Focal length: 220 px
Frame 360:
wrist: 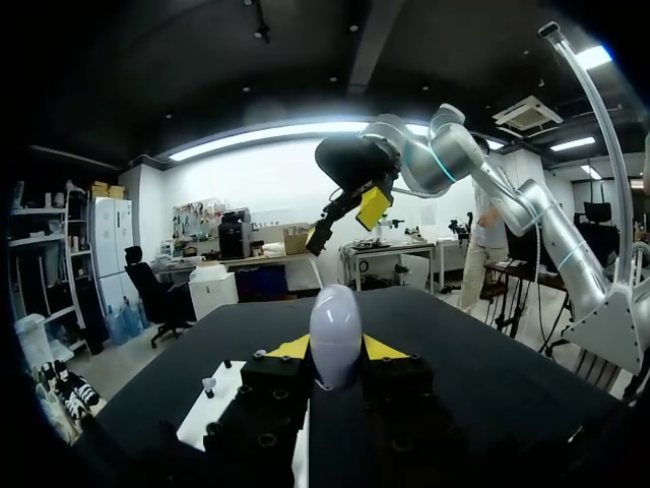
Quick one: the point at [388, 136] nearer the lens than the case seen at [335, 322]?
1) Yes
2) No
2)
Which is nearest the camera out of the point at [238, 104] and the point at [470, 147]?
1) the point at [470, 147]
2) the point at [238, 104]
1)
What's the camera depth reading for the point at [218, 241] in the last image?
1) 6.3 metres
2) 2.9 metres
2)
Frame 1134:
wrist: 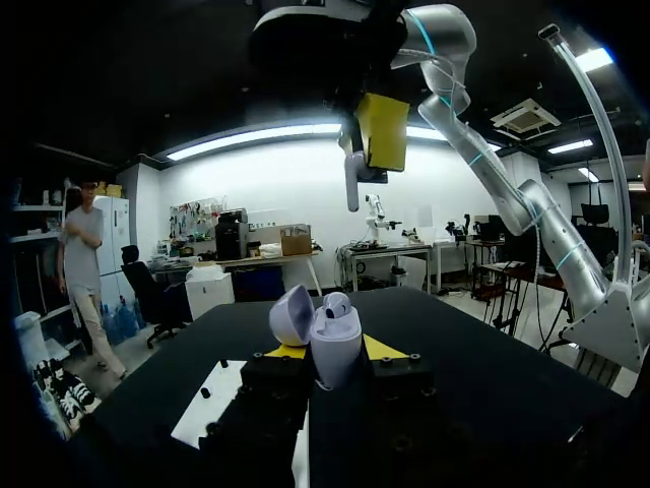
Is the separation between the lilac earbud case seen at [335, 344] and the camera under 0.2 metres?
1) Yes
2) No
1)
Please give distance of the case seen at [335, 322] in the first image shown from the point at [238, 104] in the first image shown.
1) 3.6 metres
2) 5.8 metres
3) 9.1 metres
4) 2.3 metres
1)
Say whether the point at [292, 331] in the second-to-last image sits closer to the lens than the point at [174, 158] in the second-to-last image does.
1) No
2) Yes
2)
